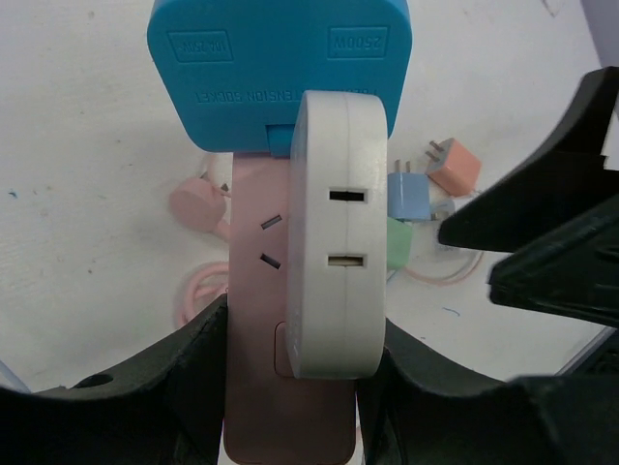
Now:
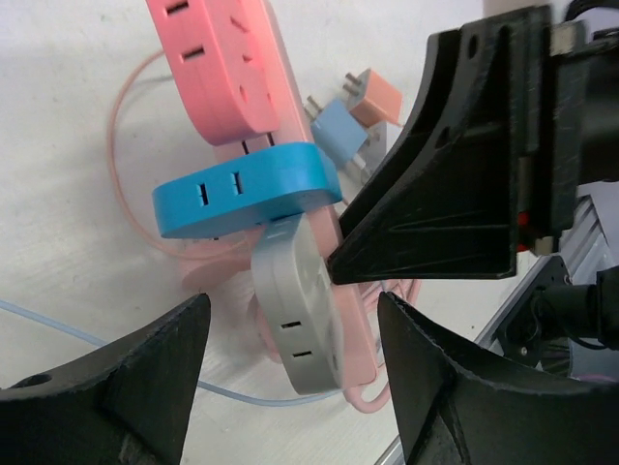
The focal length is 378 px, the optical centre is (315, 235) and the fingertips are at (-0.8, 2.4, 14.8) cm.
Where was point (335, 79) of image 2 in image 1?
[419, 145]
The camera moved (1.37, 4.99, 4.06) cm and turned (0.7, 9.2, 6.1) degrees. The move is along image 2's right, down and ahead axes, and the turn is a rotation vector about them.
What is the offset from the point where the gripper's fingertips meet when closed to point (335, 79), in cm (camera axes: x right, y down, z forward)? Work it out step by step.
In image 1: (419, 145)
Lens distortion: small
Without the rotation = (419, 145) rotated by (-0.7, -9.2, -6.1) degrees = (346, 145)
Disparity in y = 145 - 79 = 66 px
Pixels from centre = 145 - 235 = -90 px
Depth = (focal length * move down - pixels from centre * move ahead) / disparity = (378 * 4.99 - (-90) * 4.06) / 66 = (1886.22 - (-365.4)) / 66 = 2251.62 / 66 = 34.1 cm
Right of the camera = (x - centre x) * depth / focal length = (335 - 315) * 34.1 / 378 = 1.8 cm
Down from the camera = (y - centre y) * depth / focal length = (79 - 235) * 34.1 / 378 = -14.1 cm
Offset = (right, down, depth) - fingertips = (1.8, -14.1, 34.1) - (-0.8, 2.4, 14.8) = (2.6, -16.5, 19.3) cm
Between the fingers? no
